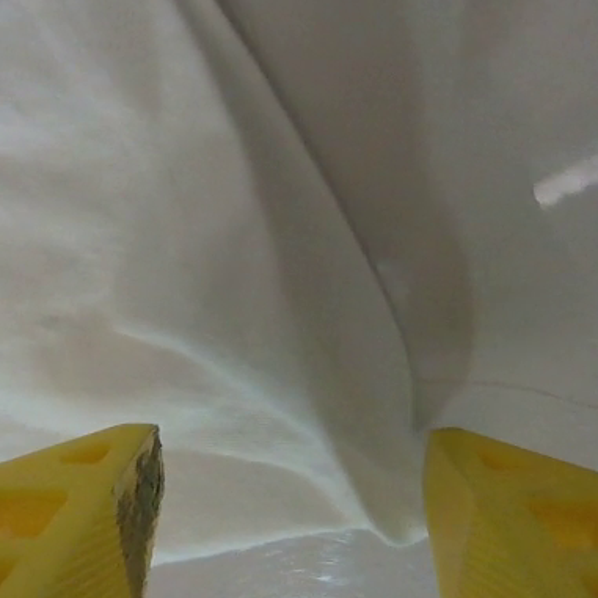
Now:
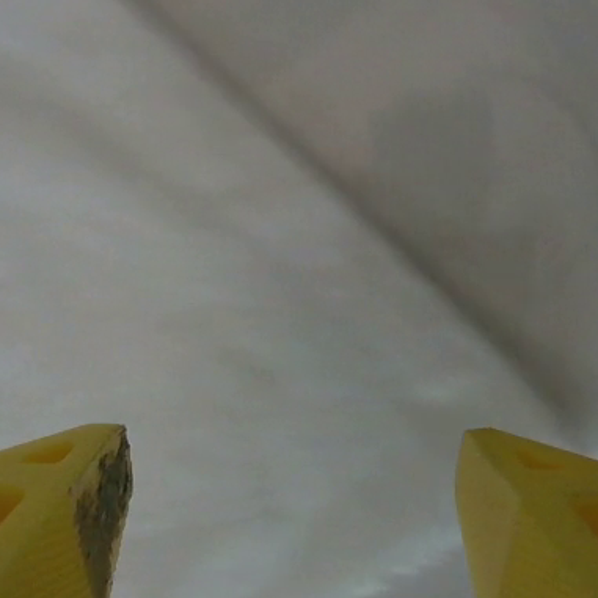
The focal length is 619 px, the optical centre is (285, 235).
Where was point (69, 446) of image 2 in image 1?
on the gripper
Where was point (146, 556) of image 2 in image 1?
out of view
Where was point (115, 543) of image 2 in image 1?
on the gripper
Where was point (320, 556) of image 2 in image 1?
out of view
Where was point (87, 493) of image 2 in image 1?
on the gripper
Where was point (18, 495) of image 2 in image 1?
on the gripper
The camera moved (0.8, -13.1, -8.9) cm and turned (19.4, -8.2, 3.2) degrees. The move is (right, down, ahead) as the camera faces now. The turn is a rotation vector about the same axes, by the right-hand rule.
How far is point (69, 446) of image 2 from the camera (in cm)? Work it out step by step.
Match in image 1: it moves with the camera, so can't triangulate
Depth: about 8.2 cm
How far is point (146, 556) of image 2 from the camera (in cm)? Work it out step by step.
Match in image 1: out of view, so can't triangulate
Depth: about 18.1 cm
